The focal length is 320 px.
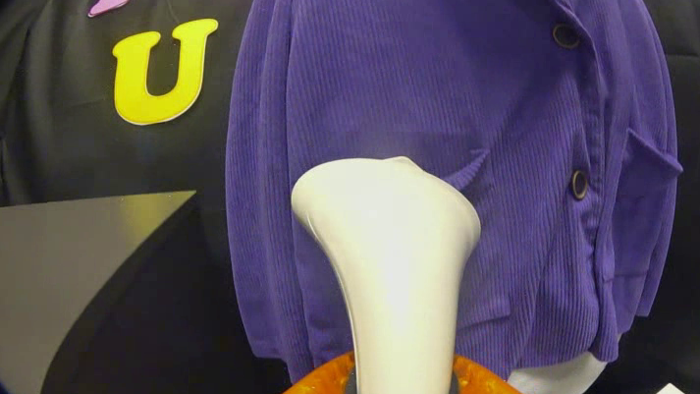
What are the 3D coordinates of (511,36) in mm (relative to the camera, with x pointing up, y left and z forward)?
(125, -101, 169)

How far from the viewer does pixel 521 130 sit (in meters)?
0.18

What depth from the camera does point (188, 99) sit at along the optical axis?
71.5 cm

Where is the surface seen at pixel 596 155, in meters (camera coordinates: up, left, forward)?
(0.036, -0.168, 0.173)

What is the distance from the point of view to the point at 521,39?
0.17 meters

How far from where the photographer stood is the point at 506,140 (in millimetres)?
185

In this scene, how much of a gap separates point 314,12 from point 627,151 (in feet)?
0.81

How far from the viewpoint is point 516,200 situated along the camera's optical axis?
0.19 metres

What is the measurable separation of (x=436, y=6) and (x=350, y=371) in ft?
0.77

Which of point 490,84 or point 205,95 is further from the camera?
point 205,95

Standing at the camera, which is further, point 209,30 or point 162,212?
point 209,30

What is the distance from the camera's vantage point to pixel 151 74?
0.68 m

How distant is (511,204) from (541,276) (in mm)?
65

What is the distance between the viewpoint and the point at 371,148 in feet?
0.61

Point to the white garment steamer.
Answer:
[394, 290]

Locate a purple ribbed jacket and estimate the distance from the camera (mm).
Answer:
[441, 134], 183 mm

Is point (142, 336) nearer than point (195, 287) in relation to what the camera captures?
Yes

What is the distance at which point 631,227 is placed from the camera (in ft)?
0.63

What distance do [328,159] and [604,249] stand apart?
0.21 meters
